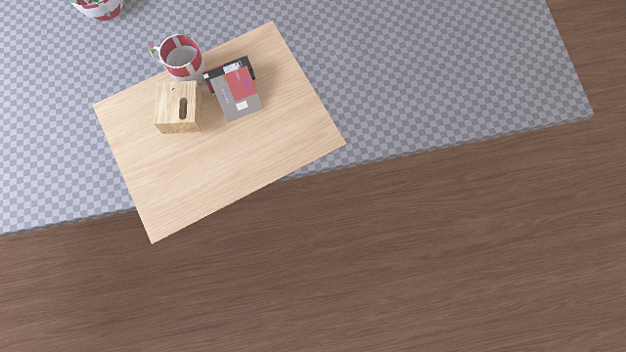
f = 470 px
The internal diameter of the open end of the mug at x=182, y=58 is 2.9 inches.
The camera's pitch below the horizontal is 72°.
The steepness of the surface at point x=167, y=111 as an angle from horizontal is 0°.
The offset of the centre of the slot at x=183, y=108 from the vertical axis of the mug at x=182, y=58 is 4.3 inches.
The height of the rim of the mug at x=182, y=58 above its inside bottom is 3.6 inches.
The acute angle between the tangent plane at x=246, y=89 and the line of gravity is 57°.
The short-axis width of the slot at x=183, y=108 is 0.6 inches.
